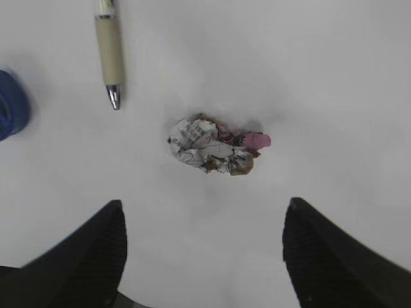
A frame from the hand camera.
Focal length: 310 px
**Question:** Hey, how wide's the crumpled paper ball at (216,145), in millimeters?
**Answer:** Something like 34 mm.

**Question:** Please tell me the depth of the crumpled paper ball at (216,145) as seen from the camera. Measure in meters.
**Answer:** Its depth is about 0.193 m.

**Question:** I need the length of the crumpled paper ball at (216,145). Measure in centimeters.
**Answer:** I'd put the crumpled paper ball at (216,145) at 5.8 cm.

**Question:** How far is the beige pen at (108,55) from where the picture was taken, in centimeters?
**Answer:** Approximately 18.6 cm.

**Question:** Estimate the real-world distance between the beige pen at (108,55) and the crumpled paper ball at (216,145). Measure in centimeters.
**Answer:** Around 8.3 cm.

